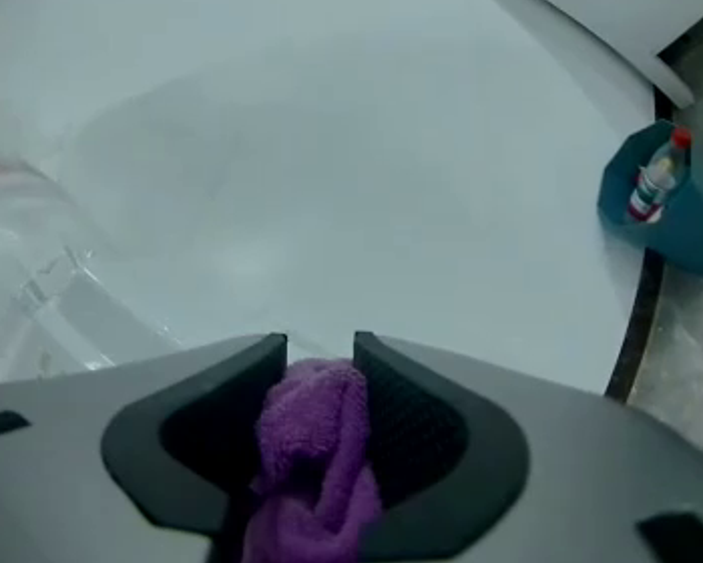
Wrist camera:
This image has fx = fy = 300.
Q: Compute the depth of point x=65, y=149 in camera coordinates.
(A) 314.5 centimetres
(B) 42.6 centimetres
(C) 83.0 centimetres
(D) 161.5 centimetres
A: B
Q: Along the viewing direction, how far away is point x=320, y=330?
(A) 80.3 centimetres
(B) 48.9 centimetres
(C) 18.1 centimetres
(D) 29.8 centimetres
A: B
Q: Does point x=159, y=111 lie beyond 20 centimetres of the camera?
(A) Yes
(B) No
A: A
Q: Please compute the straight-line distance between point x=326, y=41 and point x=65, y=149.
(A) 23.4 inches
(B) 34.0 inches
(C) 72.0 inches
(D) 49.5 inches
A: A
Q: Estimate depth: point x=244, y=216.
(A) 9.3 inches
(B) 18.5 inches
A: B
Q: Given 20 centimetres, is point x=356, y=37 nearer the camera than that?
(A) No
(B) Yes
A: A
